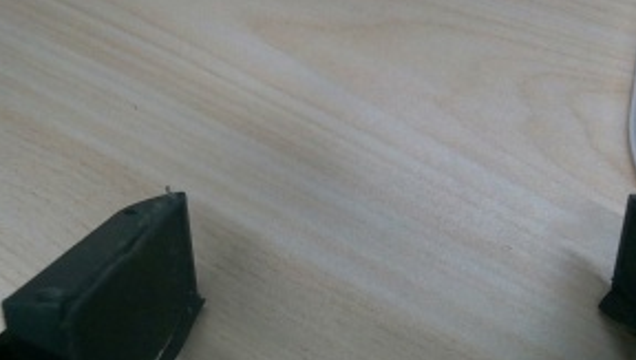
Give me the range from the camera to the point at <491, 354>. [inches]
3.6
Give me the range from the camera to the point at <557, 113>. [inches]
4.6
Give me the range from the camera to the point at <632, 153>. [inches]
4.3
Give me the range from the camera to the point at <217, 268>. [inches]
4.1
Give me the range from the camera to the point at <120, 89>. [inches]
5.1
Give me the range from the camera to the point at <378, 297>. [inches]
3.9
